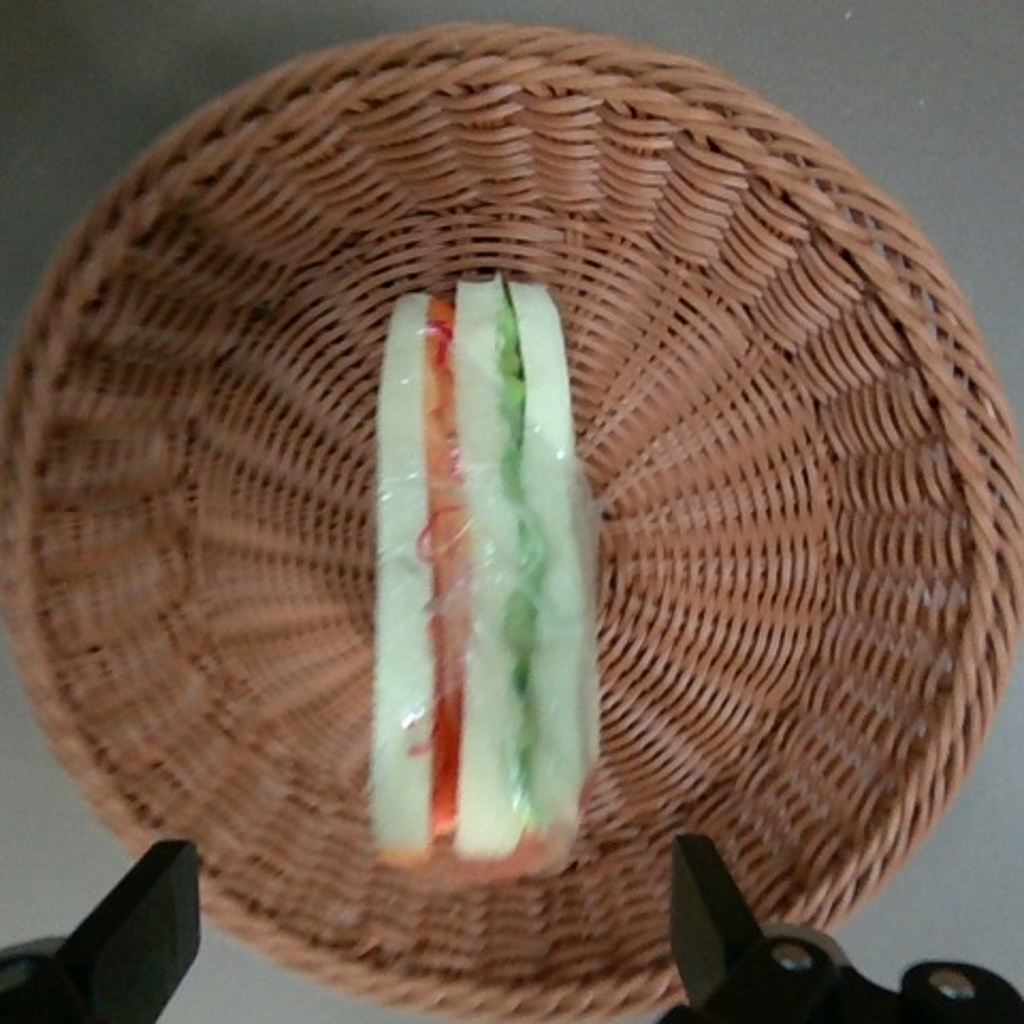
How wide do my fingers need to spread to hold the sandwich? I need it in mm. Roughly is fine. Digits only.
58
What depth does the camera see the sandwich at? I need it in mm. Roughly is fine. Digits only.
212
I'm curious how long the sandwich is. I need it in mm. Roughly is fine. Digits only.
162
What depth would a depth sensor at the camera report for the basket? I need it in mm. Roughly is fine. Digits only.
255
